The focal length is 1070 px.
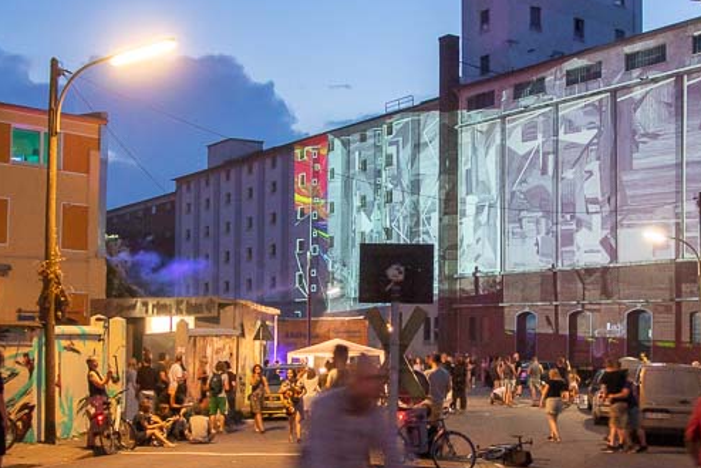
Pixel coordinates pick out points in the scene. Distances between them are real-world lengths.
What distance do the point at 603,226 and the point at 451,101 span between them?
15883 millimetres

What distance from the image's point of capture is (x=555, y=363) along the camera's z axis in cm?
5076

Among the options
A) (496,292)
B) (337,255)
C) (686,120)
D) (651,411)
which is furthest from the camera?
(337,255)

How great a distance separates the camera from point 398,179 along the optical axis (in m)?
66.8

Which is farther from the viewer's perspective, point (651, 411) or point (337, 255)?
point (337, 255)

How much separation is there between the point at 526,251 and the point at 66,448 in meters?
40.9

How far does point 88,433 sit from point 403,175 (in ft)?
160

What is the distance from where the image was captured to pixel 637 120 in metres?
50.6

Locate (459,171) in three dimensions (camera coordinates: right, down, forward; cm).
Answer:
(649, -368, 6321)

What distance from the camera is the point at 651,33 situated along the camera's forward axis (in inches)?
1987

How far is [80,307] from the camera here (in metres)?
41.7

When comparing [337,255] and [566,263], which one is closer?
[566,263]

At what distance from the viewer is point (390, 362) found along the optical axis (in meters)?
13.8

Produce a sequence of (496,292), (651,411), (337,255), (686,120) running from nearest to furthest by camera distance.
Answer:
1. (651,411)
2. (686,120)
3. (496,292)
4. (337,255)

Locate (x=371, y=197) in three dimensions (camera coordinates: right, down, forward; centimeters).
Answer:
(141, -234, 6888)

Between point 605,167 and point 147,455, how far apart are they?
1494 inches

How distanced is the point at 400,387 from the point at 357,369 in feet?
34.7

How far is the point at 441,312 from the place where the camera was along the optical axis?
207ft

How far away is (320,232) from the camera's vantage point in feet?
236

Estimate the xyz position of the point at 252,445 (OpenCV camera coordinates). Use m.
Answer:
(-1.94, 4.22, 21.26)

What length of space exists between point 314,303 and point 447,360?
3434 cm

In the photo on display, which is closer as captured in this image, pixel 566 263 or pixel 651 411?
pixel 651 411

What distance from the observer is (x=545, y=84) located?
56.9 meters
